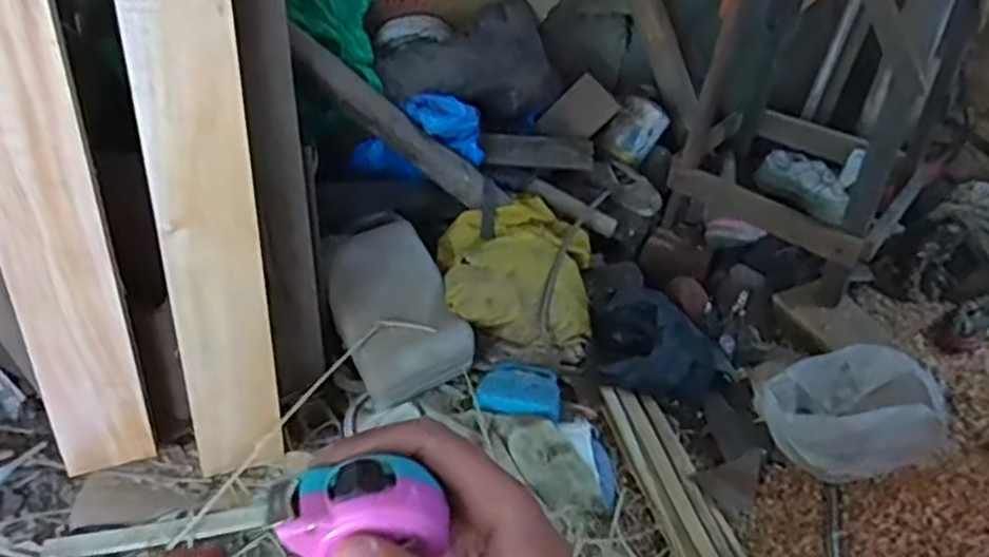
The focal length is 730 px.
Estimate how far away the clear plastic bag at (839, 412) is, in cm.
106.0
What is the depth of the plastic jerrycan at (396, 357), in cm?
115.3
